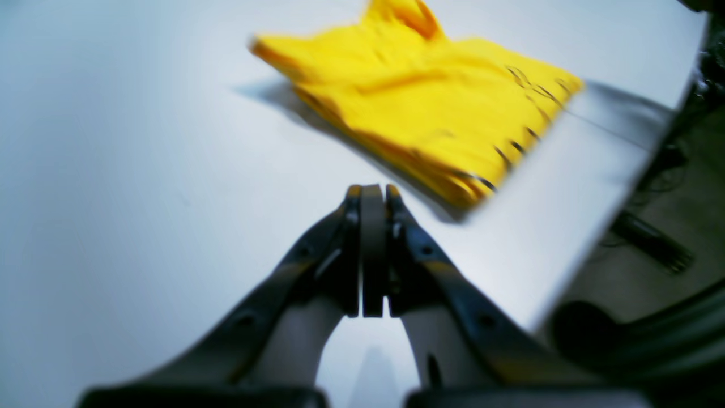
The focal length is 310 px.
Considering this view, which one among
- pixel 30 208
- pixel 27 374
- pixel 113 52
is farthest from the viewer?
pixel 113 52

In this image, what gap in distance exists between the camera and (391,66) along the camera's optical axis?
12.49 inches

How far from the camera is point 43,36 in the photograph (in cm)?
36.5

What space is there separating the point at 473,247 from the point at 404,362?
98mm

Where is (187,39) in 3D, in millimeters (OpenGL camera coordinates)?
(-211, 195, -355)

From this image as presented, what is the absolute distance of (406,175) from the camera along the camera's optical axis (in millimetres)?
268

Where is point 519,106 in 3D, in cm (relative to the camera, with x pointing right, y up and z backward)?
(14.0, 9.4, -28.6)

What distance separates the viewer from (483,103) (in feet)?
0.942

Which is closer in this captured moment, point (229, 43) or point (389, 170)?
point (389, 170)

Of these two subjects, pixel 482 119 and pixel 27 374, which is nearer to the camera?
pixel 27 374

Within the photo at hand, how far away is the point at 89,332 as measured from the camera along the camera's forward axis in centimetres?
17.5

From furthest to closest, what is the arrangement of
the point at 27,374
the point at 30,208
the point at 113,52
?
the point at 113,52 > the point at 30,208 > the point at 27,374

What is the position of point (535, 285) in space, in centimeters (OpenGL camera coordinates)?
(11.8, -5.5, -21.6)

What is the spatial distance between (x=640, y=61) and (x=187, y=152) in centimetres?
51.4

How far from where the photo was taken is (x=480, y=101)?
11.38 inches

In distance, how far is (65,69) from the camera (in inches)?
12.60

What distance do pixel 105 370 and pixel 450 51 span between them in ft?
1.244

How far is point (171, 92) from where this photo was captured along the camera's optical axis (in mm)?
298

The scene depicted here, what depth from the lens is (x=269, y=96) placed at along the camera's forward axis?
0.980 feet

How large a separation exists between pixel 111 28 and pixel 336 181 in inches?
14.87

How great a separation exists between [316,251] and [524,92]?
29.6cm

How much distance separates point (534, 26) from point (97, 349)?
555 millimetres

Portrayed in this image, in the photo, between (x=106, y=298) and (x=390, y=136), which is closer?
(x=106, y=298)
